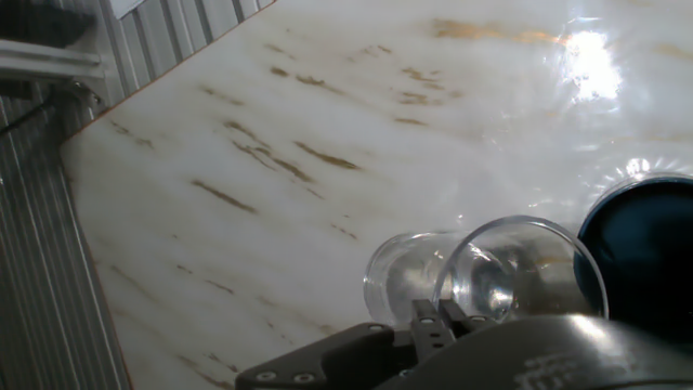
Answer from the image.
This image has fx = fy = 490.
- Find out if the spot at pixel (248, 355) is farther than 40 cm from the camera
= Yes
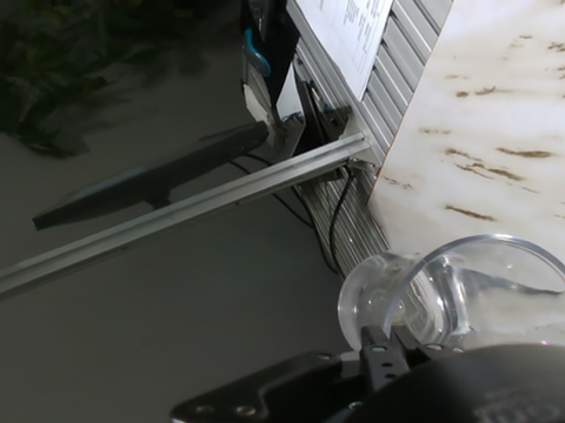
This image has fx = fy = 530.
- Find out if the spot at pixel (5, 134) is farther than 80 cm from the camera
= Yes
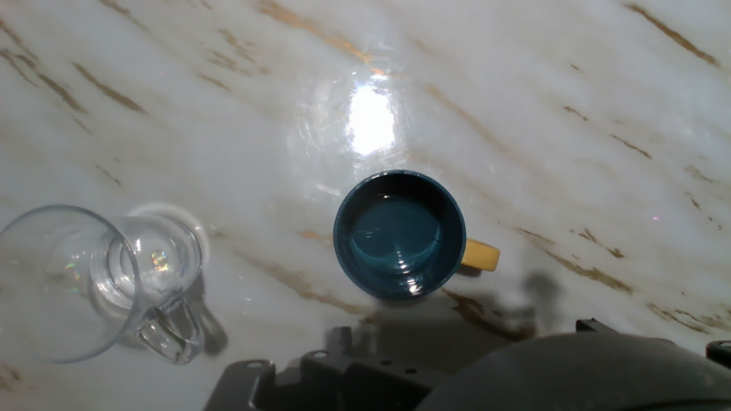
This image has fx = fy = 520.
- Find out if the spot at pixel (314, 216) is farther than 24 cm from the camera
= Yes
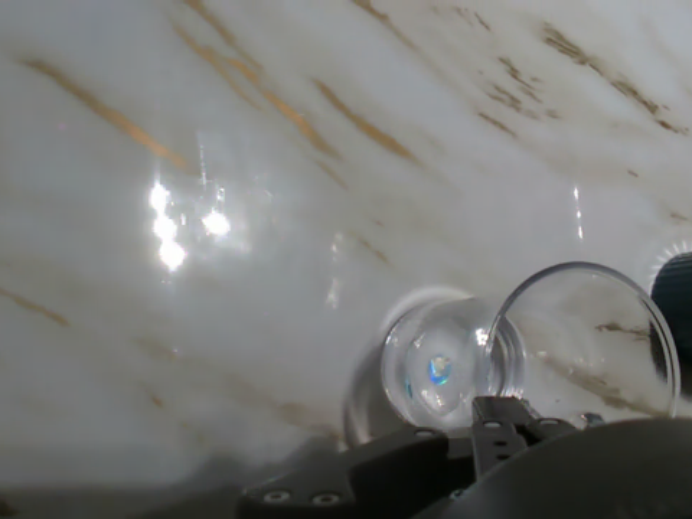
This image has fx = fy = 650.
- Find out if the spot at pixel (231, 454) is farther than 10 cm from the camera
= Yes
